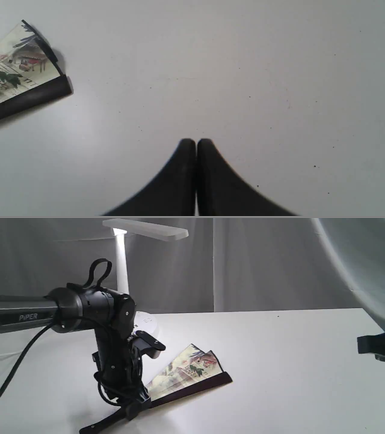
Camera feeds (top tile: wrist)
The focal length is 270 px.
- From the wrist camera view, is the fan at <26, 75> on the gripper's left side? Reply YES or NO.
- YES
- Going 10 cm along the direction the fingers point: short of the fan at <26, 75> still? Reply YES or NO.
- YES
